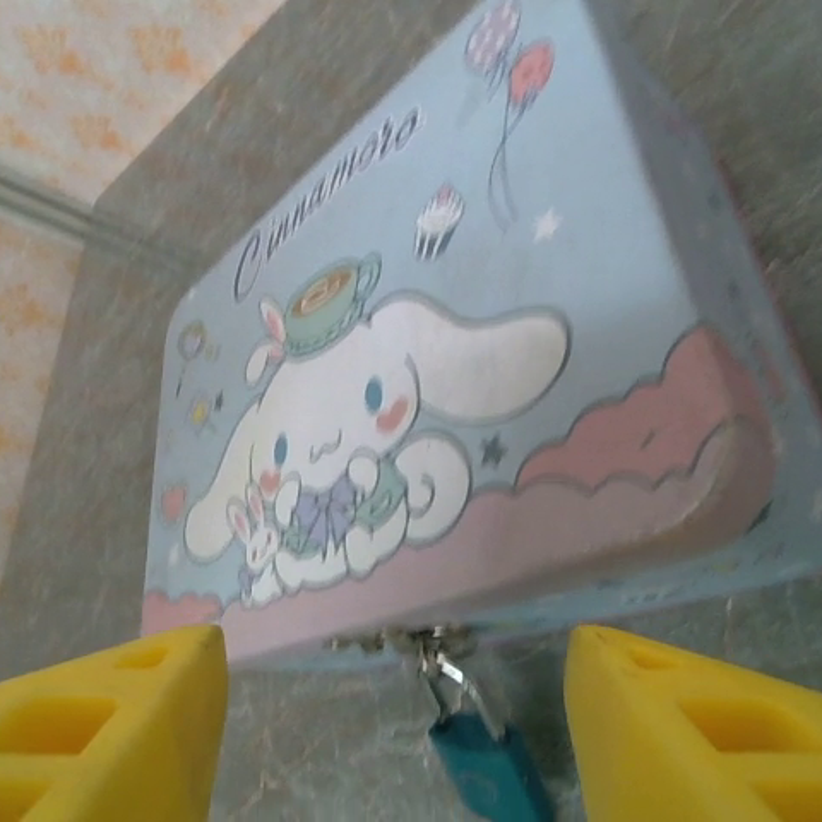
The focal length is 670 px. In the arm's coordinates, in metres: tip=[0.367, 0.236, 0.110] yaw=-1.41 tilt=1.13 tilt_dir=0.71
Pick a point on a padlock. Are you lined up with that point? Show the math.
Padlock: at (488, 774)
Where the gripper would land if lowered vertically: (488, 662)
Error right in the image ≈ -0.045 m
Error up in the image ≈ -0.020 m
Image right, in the arm's axes = (cos(yaw), sin(yaw)) = (cos(-1.41), sin(-1.41)) = (0.160, -0.987)
Image up, in the arm's axes = (-sin(yaw), cos(yaw)) = (0.987, 0.160)
Move = error right · image right + error up · image up = -0.045 · (0.160, -0.987) + (-0.020) · (0.987, 0.160) = (-0.027, 0.041) m
Target = tip + move = (0.367, 0.236) + (-0.027, 0.041) = (0.340, 0.277) m
Length of the move = √((-0.027)² + 0.041²) = 0.049 m
Lined up (within 0.02 m)? 0.049 ≥ 0.02, so no
